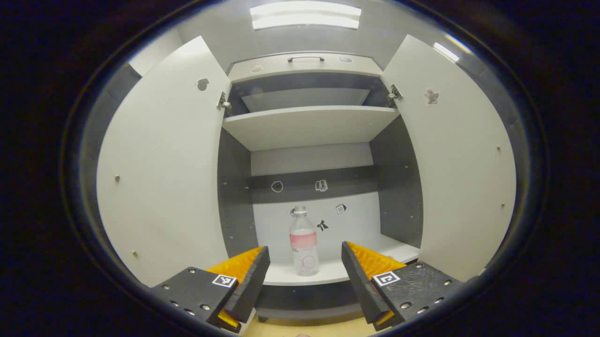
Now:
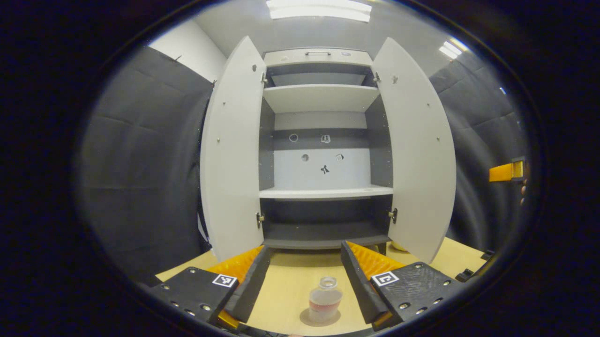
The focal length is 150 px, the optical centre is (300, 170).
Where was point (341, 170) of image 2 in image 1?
[344, 225]
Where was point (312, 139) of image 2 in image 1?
[303, 187]
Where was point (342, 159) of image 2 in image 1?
[345, 211]
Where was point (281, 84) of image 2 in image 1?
[257, 109]
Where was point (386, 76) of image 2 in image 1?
[411, 91]
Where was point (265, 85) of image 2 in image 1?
[227, 111]
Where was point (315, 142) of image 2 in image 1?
[307, 191]
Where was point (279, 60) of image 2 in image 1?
[249, 71]
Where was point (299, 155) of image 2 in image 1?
[287, 210]
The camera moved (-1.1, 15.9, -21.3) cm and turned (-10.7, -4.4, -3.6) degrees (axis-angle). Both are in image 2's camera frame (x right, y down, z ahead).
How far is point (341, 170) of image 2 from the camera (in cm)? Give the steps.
Same point in image 1: (344, 225)
Lens distortion: too large to triangulate
Depth ~ 79.2 cm
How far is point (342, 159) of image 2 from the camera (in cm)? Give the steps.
Same point in image 1: (345, 211)
Lens distortion: too large to triangulate
Depth ~ 79.0 cm
